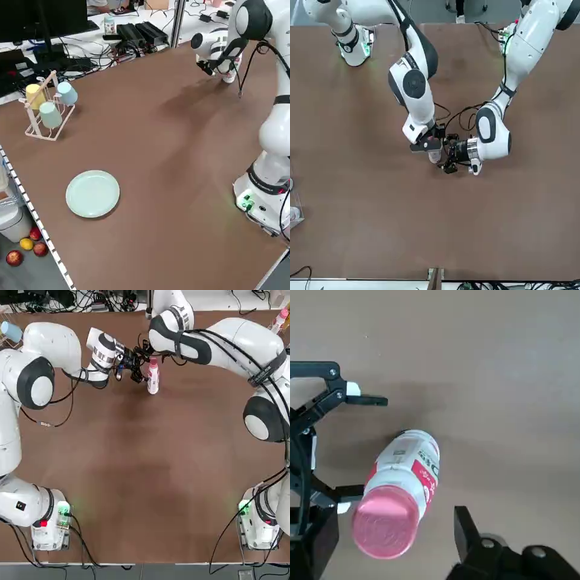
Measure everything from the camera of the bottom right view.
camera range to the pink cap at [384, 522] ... 14.6 cm
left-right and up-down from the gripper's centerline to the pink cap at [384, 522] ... left: 0.7 cm, down: 0.1 cm
